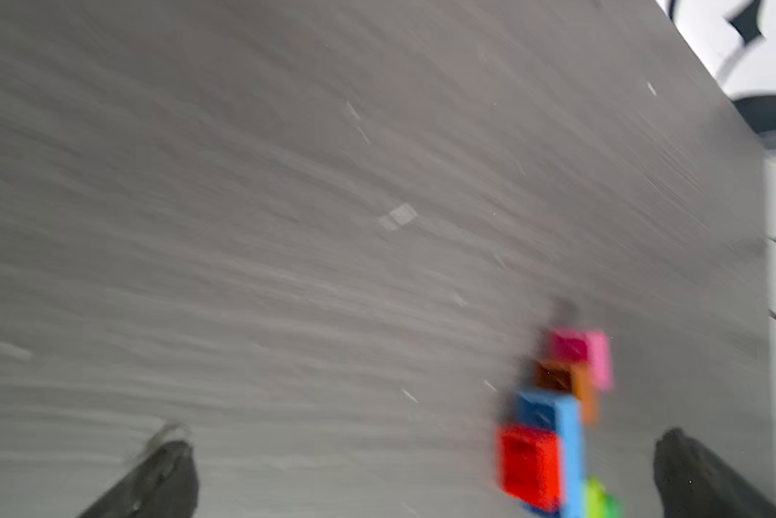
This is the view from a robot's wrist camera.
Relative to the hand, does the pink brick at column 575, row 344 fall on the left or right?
right
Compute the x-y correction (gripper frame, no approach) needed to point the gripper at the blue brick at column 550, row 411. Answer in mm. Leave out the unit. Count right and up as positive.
76, -149
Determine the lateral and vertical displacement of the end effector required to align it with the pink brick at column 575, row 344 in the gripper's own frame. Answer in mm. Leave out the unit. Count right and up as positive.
102, -140
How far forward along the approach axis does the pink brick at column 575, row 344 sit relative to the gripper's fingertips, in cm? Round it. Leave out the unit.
18
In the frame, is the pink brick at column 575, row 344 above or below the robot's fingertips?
above
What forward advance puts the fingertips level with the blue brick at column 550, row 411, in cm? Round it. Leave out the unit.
14
